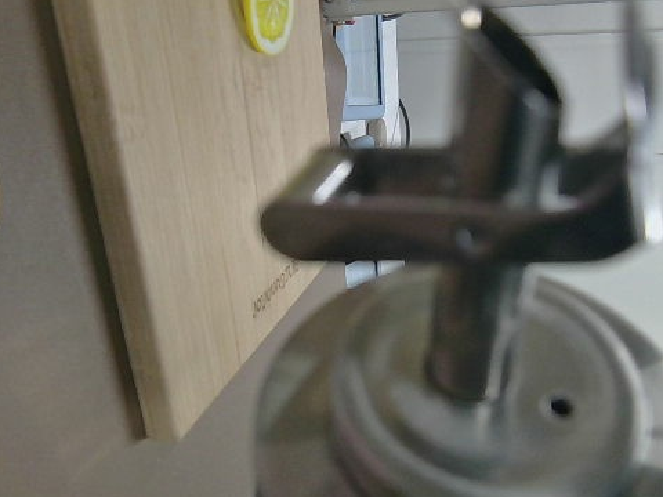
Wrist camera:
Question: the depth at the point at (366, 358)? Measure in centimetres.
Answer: Maybe 16.1 centimetres.

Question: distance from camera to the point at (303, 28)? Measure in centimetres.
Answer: It's roughly 41.0 centimetres from the lens.

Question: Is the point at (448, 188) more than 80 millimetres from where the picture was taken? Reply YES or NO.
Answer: YES

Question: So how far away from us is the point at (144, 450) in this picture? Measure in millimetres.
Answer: 297 millimetres.

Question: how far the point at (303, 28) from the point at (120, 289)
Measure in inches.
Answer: The distance is about 8.8 inches.

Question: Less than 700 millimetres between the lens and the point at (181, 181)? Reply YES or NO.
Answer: YES

